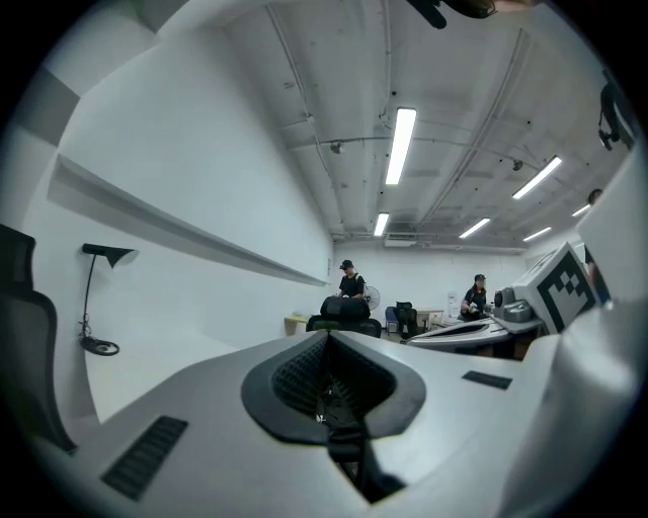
What's the z-distance of the chair at pixel <344, 312> from the camera? No need to be exact.
=> around 1.0 meters
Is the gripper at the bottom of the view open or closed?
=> unclear from this view
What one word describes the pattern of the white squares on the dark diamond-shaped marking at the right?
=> checkered
Quick one: depth of the spot at <417, 275>? No need to be exact.
=> around 4.5 meters
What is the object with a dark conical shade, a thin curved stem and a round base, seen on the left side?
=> a lamp
How far away does the spot at <280, 322> sit from the point where this was shot? No need to be exact.
=> around 2.0 meters
Of the spot at <238, 268> and the spot at <421, 135>, which lies nearer to the camera?
=> the spot at <238, 268>
